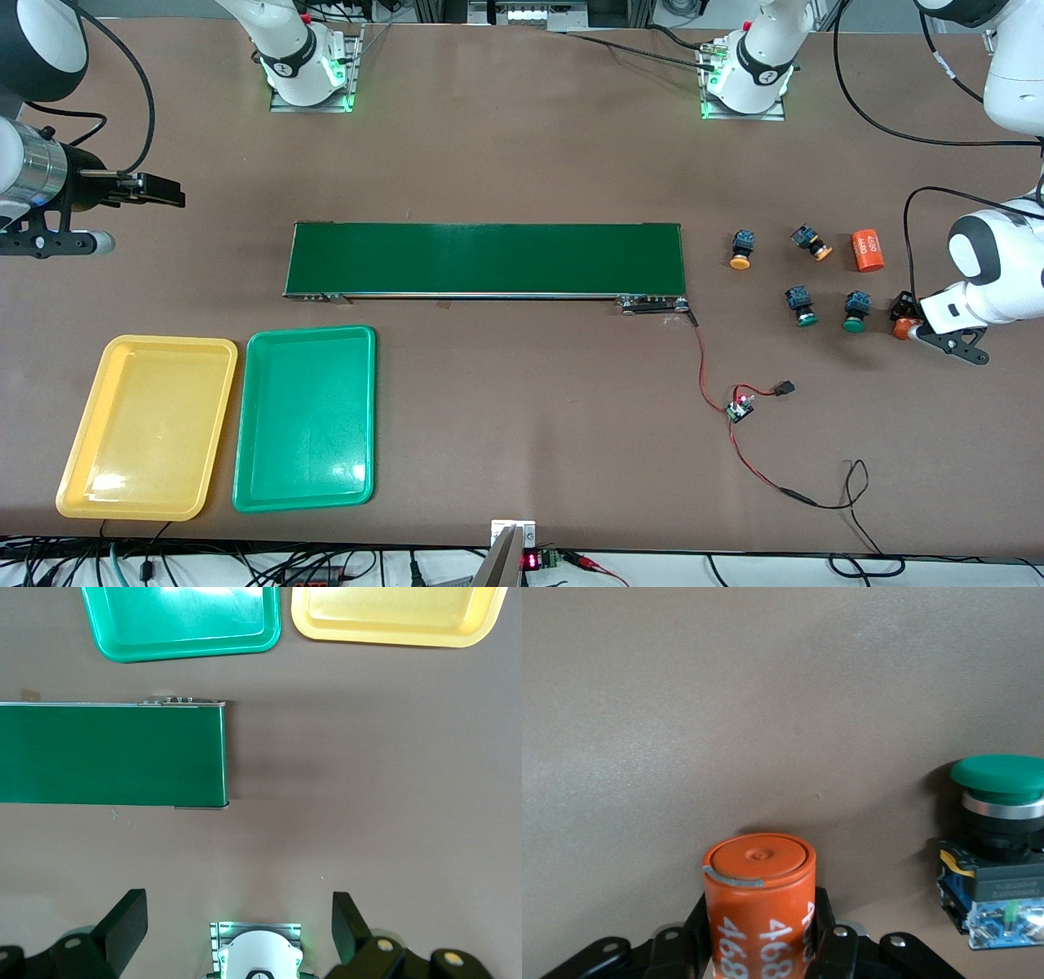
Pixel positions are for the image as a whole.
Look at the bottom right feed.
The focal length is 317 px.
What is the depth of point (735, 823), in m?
0.146
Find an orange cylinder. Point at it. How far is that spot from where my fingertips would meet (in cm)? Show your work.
Where the fingertips would meet: pixel (765, 906), depth: about 16.4 cm
Orange cylinder: pixel (759, 906), depth: about 11.0 cm
Forward = object depth - fingertip depth = 11.0 - 16.4 = -5.4 cm
Right of the fingertips: about 0.1 cm
Down from the fingertips: about -2.0 cm
Total distance = sqrt(forward^2 + right^2 + down^2) = sqrt((-5.4)^2 + 0.1^2 + (-2.0)^2) = 5.8 cm
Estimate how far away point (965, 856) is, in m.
0.130
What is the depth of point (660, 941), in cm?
11.2
